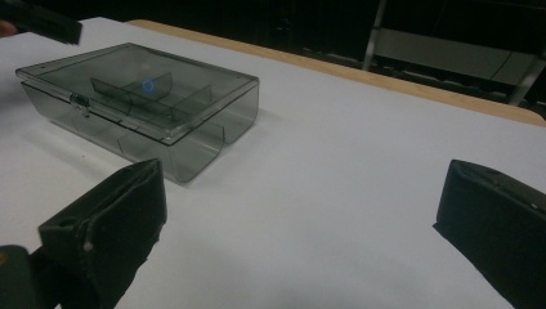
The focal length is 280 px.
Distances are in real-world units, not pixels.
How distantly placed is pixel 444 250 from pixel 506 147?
0.576ft

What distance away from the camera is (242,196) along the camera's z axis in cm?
22.0

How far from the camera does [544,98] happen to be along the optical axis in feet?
5.676

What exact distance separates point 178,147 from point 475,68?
68.78 inches

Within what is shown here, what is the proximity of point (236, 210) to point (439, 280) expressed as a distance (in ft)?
0.463

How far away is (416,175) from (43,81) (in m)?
0.344

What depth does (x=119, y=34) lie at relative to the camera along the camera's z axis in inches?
20.06

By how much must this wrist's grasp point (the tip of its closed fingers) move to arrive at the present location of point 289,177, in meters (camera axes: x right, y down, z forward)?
(0.005, 0.013, 0.127)

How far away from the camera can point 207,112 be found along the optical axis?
21.5 cm

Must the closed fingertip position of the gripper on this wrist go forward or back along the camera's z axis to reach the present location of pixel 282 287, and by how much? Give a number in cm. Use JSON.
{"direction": "forward", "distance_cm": 5.4}

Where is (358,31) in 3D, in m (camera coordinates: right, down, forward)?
(0.614, -0.875, 1.987)

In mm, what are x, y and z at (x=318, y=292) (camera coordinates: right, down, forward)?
(27, 82, 164)

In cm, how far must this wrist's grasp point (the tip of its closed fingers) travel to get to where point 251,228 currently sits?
9.9

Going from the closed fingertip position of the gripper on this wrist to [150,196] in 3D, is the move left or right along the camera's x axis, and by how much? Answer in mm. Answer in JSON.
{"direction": "left", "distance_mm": 42}

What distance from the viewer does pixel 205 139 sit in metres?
0.222

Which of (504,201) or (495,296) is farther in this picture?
(495,296)

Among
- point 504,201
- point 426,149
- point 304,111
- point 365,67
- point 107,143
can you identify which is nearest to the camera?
point 504,201

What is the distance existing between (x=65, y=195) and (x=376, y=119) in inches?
12.04

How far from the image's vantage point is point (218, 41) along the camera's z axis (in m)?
0.560

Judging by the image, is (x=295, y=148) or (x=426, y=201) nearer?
(x=426, y=201)

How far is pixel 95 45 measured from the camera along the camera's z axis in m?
0.458

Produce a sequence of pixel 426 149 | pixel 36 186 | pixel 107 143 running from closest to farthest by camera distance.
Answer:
1. pixel 36 186
2. pixel 107 143
3. pixel 426 149

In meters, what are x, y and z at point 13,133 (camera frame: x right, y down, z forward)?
(-0.248, -0.020, 0.266)

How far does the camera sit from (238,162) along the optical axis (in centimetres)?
25.0

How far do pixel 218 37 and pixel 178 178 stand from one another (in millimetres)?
451

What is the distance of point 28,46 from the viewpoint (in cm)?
43.9

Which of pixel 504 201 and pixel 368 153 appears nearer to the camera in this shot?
pixel 504 201
